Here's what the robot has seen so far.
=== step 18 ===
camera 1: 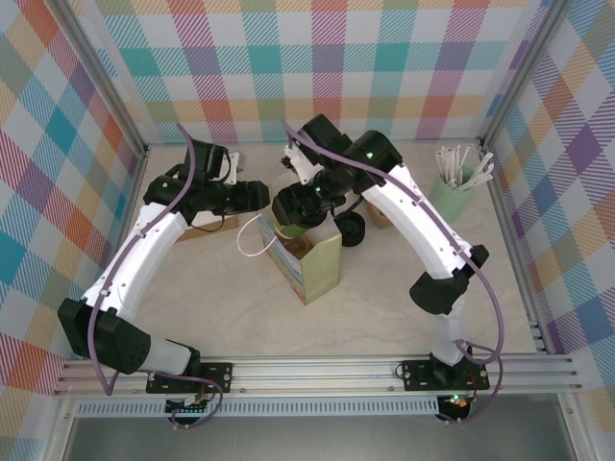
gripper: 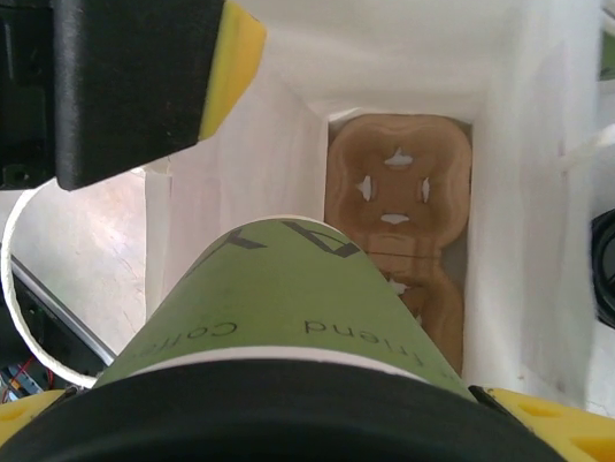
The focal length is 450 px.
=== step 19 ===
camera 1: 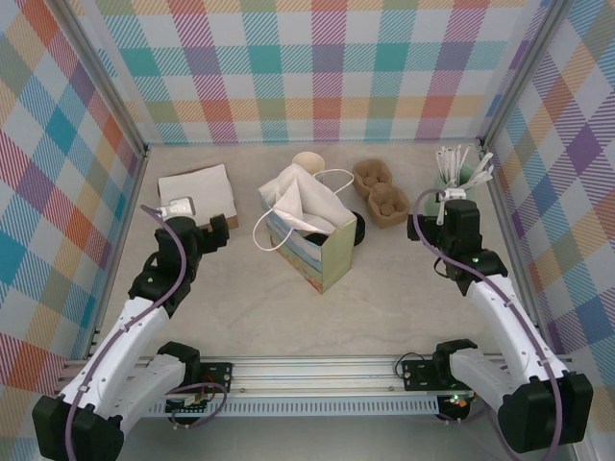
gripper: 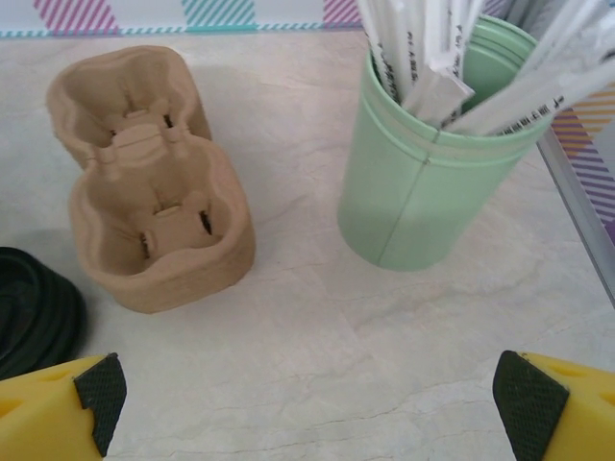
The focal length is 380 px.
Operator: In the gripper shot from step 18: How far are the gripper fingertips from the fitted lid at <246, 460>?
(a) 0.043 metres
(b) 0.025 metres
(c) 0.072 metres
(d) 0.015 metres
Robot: (a)
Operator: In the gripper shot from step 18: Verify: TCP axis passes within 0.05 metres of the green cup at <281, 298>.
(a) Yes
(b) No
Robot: (a)
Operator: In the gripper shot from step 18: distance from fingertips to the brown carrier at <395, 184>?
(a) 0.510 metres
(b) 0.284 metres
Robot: (b)
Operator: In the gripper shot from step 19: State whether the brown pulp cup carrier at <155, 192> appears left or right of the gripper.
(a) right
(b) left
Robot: (b)
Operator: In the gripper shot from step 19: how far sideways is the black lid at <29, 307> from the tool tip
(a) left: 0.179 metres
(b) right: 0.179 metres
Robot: (a)
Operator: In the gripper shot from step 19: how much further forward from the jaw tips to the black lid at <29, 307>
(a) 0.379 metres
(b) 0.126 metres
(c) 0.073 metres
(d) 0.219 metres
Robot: (b)
